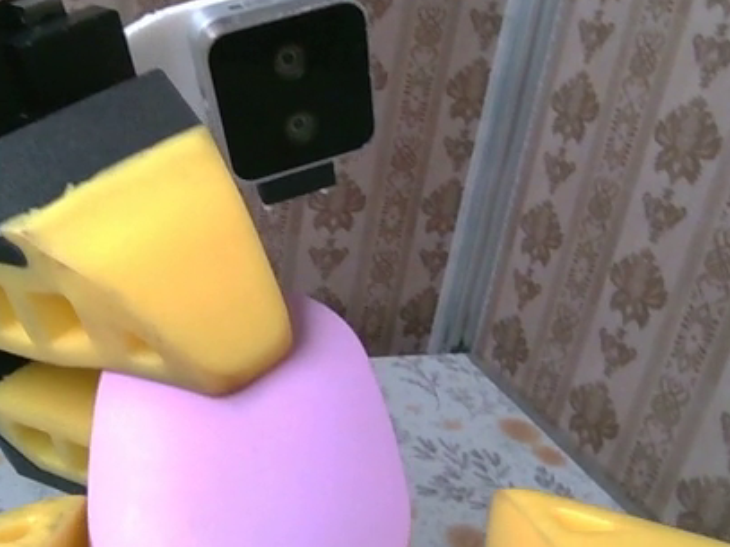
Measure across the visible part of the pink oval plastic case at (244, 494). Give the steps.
Physical size ≈ 3.9 cm
Opposite edges: (88, 494), (408, 494)
Apparent size = 408 − 88 = 320 px
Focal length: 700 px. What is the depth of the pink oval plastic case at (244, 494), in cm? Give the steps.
Depth = focal length × physical size / apparent size = 700 × 3.9 / 320 = 8.5 cm
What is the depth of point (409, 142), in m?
0.774
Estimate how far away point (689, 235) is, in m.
0.580
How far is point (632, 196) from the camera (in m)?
0.638
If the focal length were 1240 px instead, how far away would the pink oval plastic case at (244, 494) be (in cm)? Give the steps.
Depth = focal length × physical size / apparent size = 1240 × 3.9 / 320 = 15.1 cm
